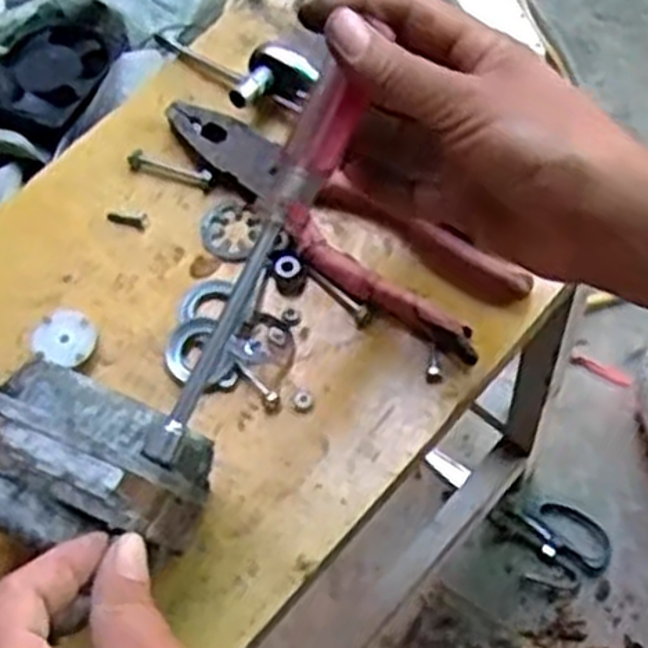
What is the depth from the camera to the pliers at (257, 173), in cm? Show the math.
Opposite edges: (167, 108), (513, 302)
Physical span across the view: about 18.7 cm
Apparent span = sqrt((513 - 167)^2 + (302 - 108)^2) = 397 px
Focal length: about 1050 px
Depth = focal length * physical span / apparent span = 1050 * 18.7 / 397 = 49.5 cm
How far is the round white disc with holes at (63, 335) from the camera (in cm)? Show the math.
Opposite edges: (30, 338), (98, 338)
Physical span across the view: about 3.0 cm
Apparent span = 98 - 30 = 68 px
Depth = focal length * physical span / apparent span = 1050 * 3.0 / 68 = 46.3 cm
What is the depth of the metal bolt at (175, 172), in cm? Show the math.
Opposite edges: (127, 157), (212, 184)
Physical span across the view: about 4.4 cm
Apparent span = sqrt((212 - 127)^2 + (184 - 157)^2) = 89 px
Depth = focal length * physical span / apparent span = 1050 * 4.4 / 89 = 51.9 cm
